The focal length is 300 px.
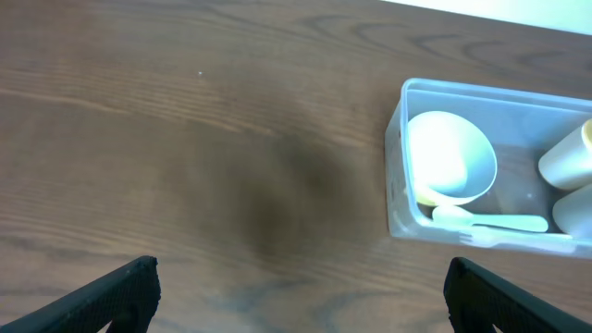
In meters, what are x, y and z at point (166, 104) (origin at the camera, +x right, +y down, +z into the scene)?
(-0.193, -0.092, 0.435)

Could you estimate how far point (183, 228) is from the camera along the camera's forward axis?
0.359 meters

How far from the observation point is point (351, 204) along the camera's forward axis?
0.388 meters

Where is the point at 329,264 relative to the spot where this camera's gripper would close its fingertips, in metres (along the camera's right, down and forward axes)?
(0.037, 0.081, 0.258)

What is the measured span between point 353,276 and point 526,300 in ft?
0.986

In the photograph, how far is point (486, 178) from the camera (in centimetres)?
35.6

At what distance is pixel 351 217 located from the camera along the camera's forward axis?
0.381 m

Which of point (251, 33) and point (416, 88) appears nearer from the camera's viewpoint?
point (416, 88)

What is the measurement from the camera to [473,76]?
0.509m

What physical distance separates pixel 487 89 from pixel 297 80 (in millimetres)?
260

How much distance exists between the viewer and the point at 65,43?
0.472m

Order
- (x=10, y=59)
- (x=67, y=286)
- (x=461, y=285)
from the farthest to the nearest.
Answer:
(x=10, y=59), (x=67, y=286), (x=461, y=285)

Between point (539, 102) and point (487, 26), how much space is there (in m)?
0.283

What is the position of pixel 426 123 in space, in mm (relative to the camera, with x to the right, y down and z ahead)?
(168, -57, 393)

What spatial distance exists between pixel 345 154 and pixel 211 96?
0.215 meters

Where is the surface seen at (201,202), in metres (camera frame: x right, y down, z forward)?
(-0.122, 0.044, 0.375)

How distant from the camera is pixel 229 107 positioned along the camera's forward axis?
0.441m

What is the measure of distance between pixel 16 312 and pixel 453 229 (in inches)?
18.04

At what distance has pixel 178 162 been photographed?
0.396m

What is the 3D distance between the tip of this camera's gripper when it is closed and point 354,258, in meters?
0.282

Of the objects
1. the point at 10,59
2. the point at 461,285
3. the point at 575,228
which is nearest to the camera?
the point at 461,285

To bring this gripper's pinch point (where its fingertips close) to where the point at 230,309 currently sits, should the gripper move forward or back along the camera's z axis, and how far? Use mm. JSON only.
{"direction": "forward", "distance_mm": 229}

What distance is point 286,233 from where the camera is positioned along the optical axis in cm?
36.6

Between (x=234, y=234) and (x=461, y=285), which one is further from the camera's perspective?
(x=234, y=234)

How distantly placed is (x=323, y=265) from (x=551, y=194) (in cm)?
34.0

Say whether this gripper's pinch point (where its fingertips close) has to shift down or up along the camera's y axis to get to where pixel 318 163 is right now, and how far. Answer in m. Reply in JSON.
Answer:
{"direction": "up", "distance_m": 0.039}

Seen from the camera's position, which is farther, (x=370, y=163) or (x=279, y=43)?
(x=279, y=43)
